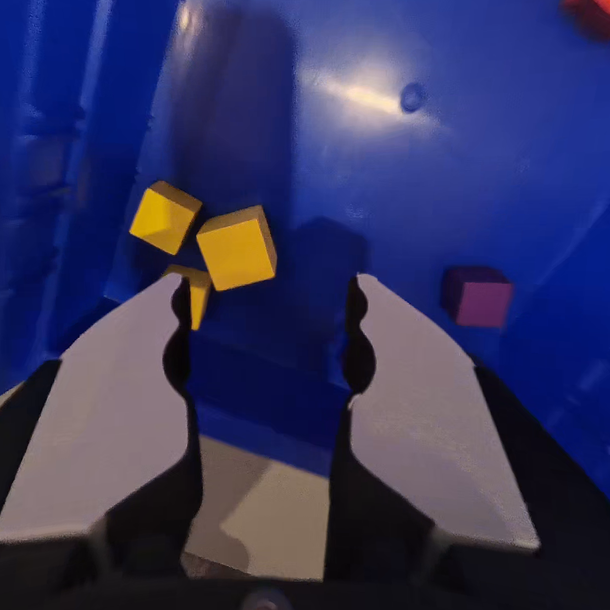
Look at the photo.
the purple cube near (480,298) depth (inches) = 7.4
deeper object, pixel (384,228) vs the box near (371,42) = pixel (384,228)
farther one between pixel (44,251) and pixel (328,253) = pixel (328,253)
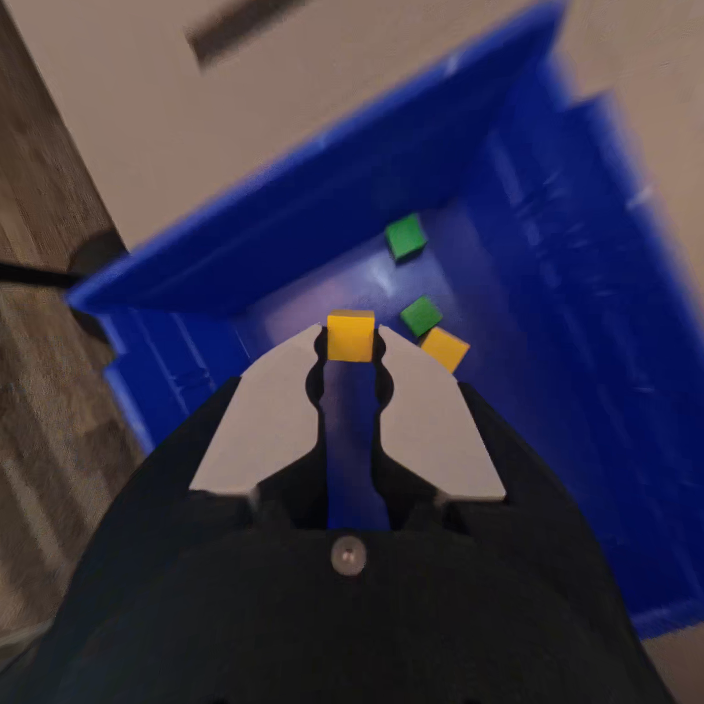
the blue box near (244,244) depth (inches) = 5.7
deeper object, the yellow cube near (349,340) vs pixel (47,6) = pixel (47,6)
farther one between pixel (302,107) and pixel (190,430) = pixel (302,107)
